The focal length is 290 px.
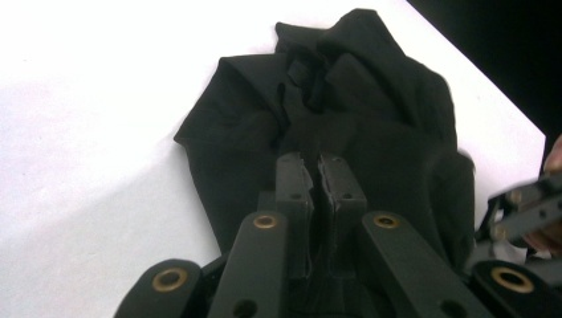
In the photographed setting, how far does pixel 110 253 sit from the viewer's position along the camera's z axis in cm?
11.6

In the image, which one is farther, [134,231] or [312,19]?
[312,19]

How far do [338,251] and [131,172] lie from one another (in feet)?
0.346

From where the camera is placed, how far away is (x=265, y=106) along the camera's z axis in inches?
6.58

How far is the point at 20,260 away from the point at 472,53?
638mm

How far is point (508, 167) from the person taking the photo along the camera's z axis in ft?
1.051

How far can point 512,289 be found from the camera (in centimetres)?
5.2

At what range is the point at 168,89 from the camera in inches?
6.62

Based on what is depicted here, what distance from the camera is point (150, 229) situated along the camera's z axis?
0.417 feet

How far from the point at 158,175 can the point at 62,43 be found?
9.1 cm

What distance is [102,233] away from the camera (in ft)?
0.388

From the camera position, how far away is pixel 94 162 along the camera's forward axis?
0.428ft

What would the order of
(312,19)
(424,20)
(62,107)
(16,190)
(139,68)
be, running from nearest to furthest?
(16,190) → (62,107) → (139,68) → (312,19) → (424,20)

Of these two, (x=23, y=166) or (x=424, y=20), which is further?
(x=424, y=20)

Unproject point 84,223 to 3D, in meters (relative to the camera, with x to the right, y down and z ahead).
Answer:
(-0.081, 0.026, 0.117)

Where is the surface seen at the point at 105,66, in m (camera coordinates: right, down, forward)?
(-0.097, -0.051, 0.157)
